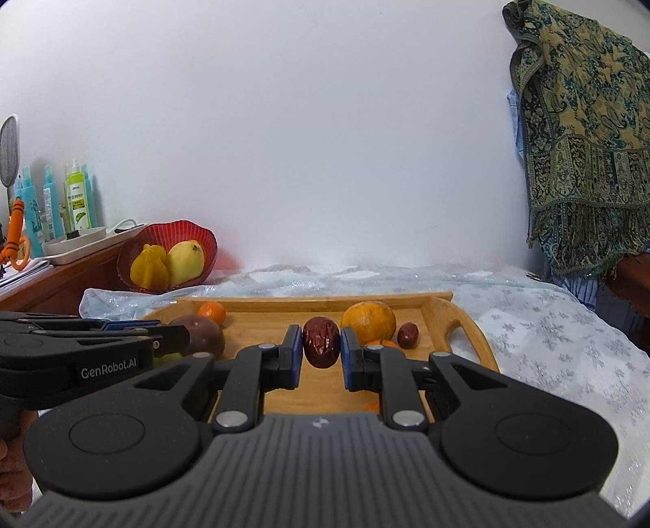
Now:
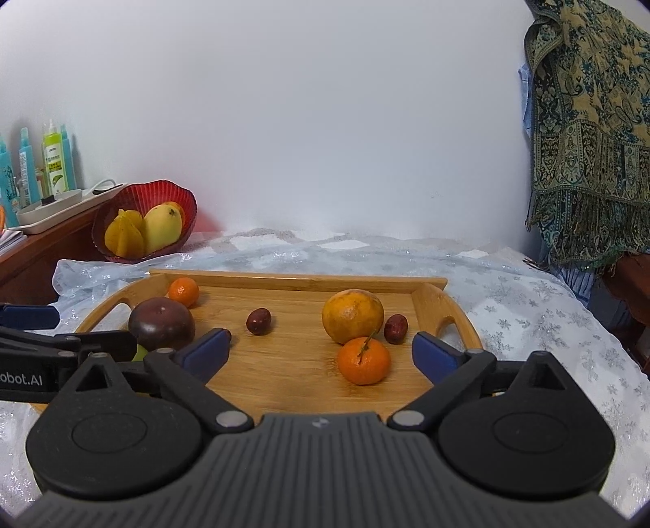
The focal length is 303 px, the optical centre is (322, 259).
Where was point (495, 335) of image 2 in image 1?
[500, 337]
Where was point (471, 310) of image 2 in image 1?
[477, 319]
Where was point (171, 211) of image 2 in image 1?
[194, 247]
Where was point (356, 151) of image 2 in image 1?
[363, 187]
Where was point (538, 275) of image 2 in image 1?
[541, 286]
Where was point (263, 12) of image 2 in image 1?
[271, 61]
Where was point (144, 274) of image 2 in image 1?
[171, 303]
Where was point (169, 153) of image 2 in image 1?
[188, 195]
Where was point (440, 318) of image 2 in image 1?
[448, 323]
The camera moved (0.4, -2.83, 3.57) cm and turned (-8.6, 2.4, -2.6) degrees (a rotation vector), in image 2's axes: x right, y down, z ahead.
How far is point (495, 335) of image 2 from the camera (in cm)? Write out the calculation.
Same point in image 1: (500, 337)
Lens distortion: too large to triangulate
Depth by eye ≈ 27.0 cm
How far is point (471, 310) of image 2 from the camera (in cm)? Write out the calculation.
Same point in image 1: (477, 319)
Lens distortion: too large to triangulate
Depth by eye ≈ 31.7 cm
